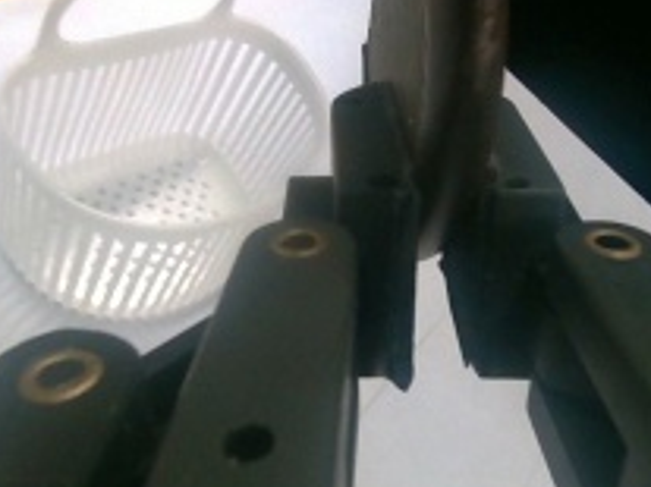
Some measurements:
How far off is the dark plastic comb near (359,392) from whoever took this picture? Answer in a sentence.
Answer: I can't see the dark plastic comb here.
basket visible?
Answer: yes
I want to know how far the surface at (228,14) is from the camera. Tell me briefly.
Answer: Close to 12.1 inches.
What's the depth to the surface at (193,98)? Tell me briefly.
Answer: Depth: 13.8 inches.
